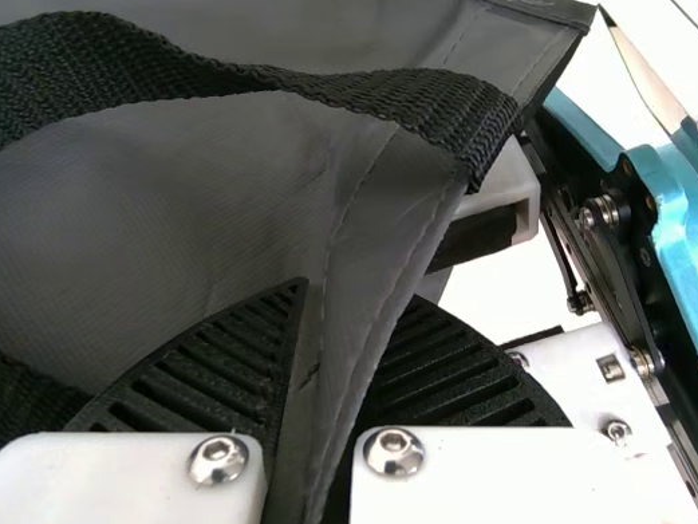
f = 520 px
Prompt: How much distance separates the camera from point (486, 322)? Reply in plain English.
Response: Estimated at 41.3 cm.

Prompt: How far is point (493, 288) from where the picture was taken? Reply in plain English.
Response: Around 42.2 cm.

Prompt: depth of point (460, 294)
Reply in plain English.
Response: I'd say 40.9 cm.

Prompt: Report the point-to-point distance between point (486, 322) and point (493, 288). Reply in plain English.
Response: I'd say 2.9 cm.

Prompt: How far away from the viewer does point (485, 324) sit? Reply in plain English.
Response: Close to 41.2 cm.

